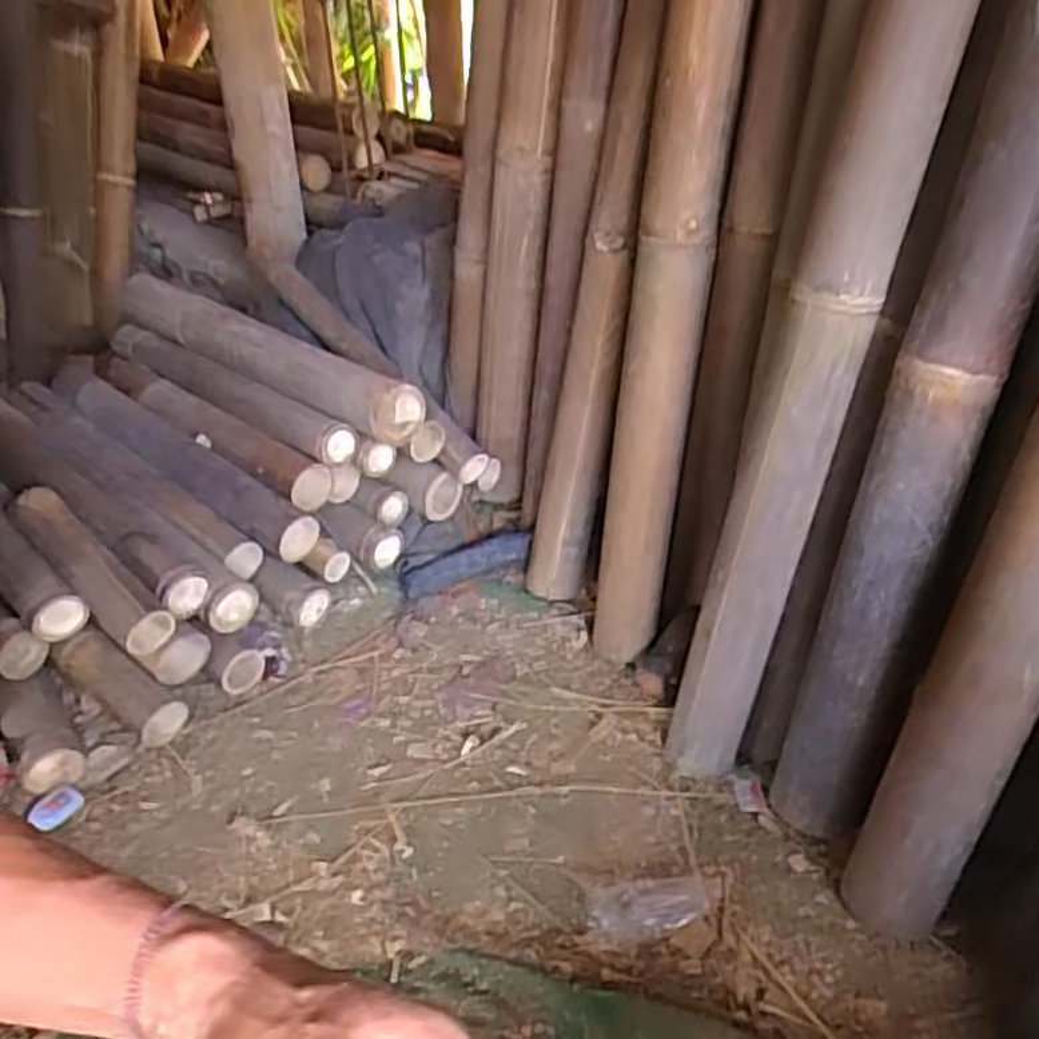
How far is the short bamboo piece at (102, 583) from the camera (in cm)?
97.7
